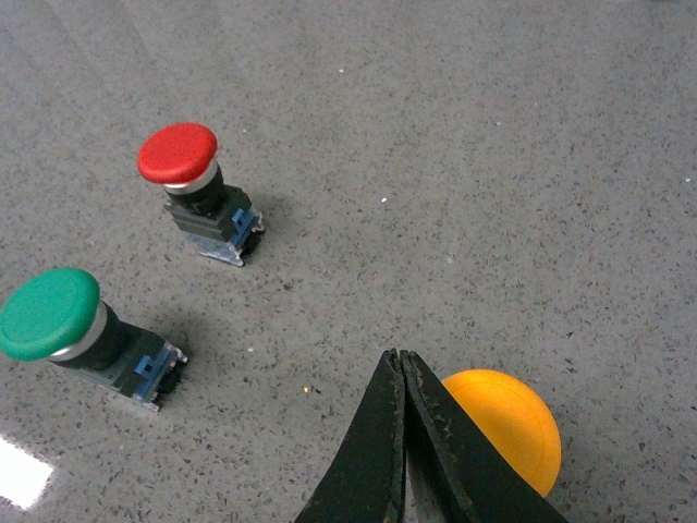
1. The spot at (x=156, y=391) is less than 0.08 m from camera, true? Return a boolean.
false
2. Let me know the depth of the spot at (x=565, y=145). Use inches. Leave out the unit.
10.9
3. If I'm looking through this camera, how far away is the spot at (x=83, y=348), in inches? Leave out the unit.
6.4
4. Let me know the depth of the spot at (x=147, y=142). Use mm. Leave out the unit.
203
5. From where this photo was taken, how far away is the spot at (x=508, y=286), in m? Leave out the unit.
0.226
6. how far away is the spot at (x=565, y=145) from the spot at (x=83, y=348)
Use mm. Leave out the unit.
286
